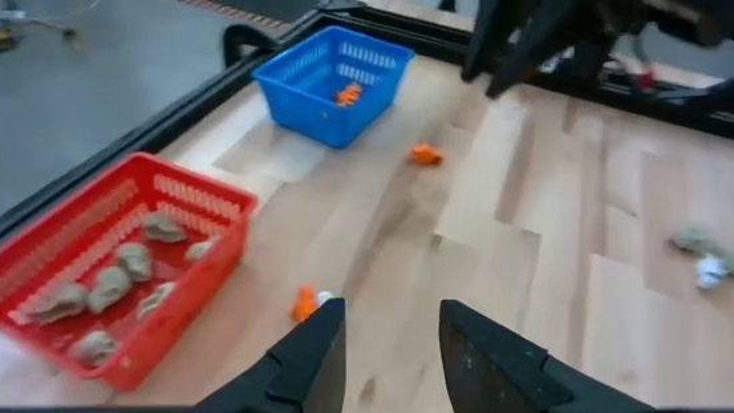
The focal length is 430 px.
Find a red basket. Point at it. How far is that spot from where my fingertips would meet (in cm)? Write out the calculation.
Where the fingertips would meet: at (395, 318), depth: about 11.0 cm
Red basket: at (57, 252), depth: about 28.7 cm
Forward = object depth - fingertip depth = 28.7 - 11.0 = 17.7 cm
Right of the fingertips: about -21.1 cm
Down from the fingertips: about -1.2 cm
Straight-line distance = sqrt(forward^2 + right^2 + down^2) = sqrt(17.7^2 + (-21.1)^2 + (-1.2)^2) = 27.6 cm
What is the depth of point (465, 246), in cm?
36.4
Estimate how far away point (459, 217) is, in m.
0.388
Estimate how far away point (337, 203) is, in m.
0.388
